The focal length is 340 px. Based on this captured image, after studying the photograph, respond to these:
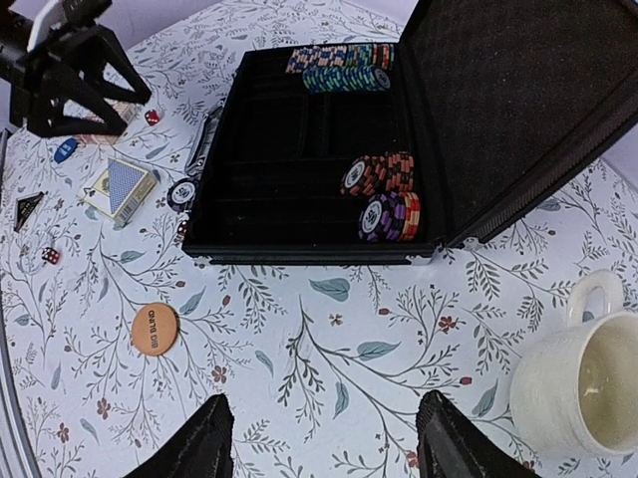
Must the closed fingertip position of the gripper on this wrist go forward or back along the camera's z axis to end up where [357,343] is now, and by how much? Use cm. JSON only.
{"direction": "forward", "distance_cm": 15.5}

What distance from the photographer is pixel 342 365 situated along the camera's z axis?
0.792 ft

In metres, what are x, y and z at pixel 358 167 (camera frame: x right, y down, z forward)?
(0.032, -0.060, 0.288)

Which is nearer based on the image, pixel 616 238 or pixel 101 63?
pixel 101 63

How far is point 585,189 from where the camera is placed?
289 millimetres

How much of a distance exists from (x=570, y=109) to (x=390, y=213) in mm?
148

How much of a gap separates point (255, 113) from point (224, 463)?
13.91 inches

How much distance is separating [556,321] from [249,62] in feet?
1.462

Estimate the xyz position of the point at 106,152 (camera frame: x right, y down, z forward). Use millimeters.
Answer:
(-294, -115, 392)

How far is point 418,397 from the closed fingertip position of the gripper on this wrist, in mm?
161

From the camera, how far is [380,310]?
25.9 centimetres

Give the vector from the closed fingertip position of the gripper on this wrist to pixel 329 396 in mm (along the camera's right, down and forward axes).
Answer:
(5, 65, 137)

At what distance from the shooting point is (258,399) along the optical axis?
0.768 ft

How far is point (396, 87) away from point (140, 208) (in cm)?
31.0

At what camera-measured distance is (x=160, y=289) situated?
286mm

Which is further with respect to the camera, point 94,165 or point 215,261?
point 94,165

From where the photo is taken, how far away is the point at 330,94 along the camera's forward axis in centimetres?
35.8

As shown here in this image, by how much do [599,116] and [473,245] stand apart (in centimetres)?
17.3

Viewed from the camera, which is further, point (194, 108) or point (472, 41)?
point (194, 108)

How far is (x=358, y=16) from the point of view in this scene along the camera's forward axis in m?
0.491

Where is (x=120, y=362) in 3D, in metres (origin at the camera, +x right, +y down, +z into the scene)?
(-0.180, 0.113, 0.255)

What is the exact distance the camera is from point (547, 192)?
17.2 centimetres

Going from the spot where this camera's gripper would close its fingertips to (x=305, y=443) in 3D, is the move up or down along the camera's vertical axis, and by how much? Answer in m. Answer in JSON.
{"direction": "down", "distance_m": 0.098}

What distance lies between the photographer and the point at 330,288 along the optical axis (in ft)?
0.893

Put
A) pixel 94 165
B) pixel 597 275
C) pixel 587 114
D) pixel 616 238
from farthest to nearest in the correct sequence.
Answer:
pixel 94 165
pixel 616 238
pixel 597 275
pixel 587 114

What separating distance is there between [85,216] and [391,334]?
36.4cm

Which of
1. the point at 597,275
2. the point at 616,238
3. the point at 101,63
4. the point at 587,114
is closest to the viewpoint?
the point at 587,114
